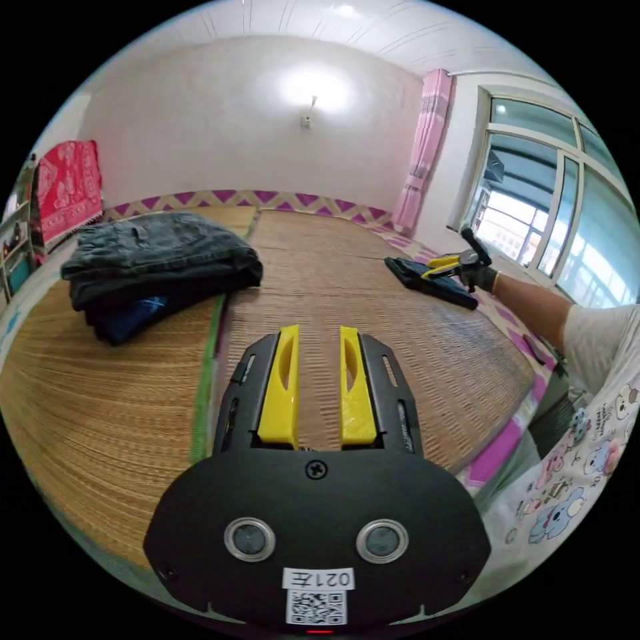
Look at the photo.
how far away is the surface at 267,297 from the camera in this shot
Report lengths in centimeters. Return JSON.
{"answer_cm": 40.6}
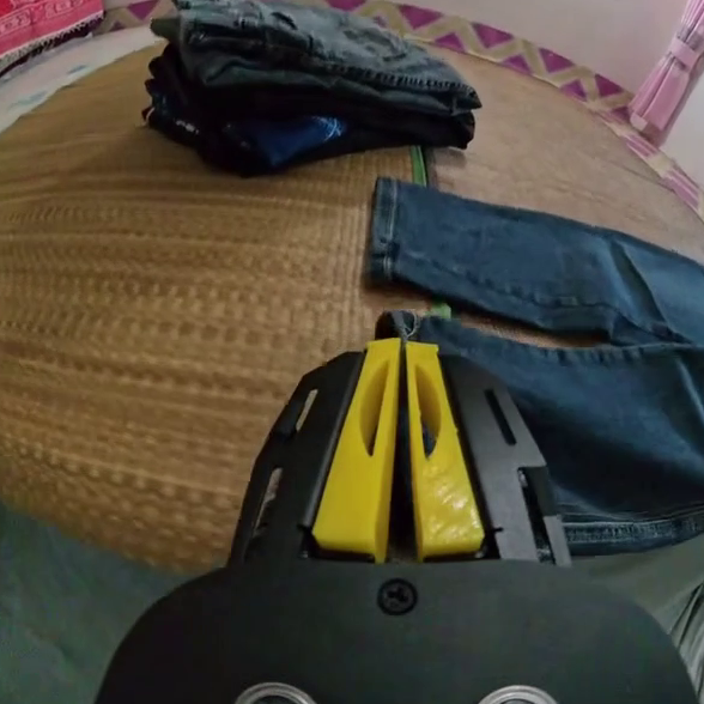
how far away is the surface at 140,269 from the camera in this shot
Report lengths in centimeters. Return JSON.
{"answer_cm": 24.5}
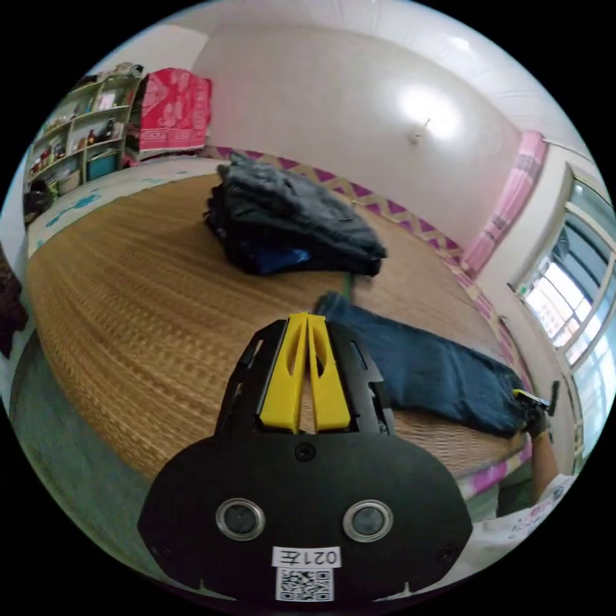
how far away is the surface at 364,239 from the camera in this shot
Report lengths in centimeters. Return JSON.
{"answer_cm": 36.6}
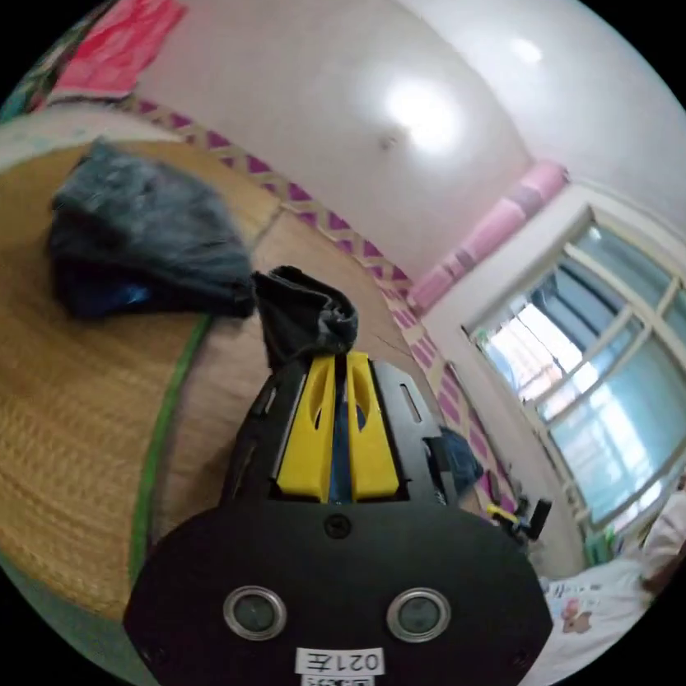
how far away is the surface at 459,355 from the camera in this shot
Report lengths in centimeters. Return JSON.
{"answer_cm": 172.6}
